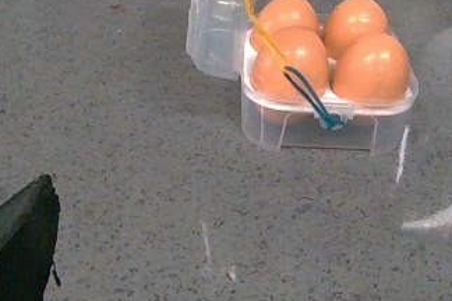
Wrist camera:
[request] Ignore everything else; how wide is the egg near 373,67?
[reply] Roughly 4.0 centimeters
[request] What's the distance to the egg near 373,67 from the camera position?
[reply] Roughly 29.9 centimeters
